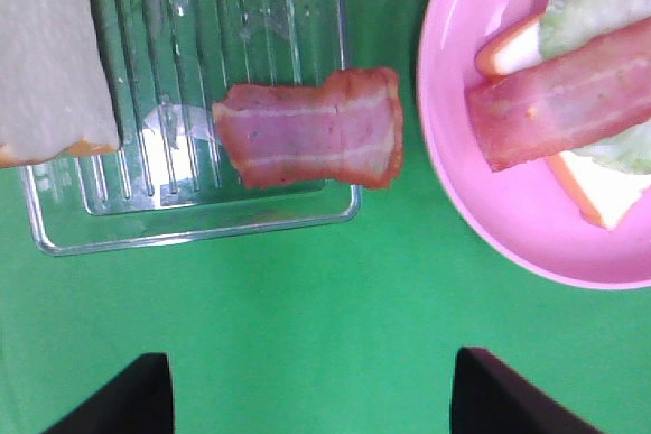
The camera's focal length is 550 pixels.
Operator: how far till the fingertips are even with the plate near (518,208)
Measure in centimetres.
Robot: 16.8
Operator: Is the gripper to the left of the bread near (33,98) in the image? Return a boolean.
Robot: False
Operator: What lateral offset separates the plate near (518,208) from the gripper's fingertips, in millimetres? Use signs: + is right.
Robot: +108
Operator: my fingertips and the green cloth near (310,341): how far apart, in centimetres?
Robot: 17.5
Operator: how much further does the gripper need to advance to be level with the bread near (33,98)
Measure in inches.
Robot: 3.5
